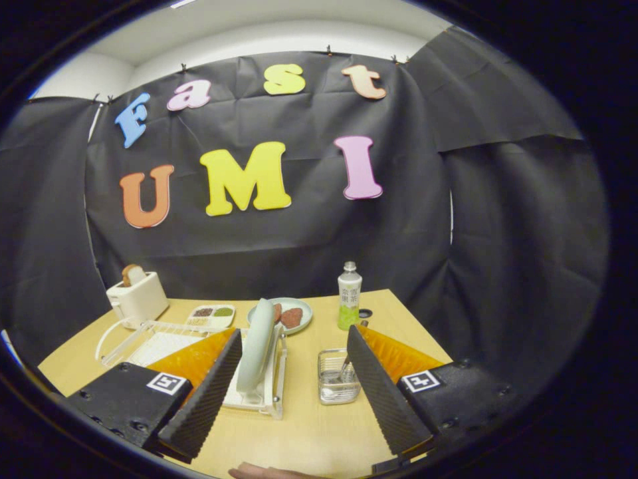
- how far away is the point at [214, 204] from the camera in this shot
- Roughly 757mm
- Can you see the dish rack? Write 1 for yes and 0 for no.
- 1
- What's the depth of the point at [379, 303] in this frame?
- Roughly 687mm
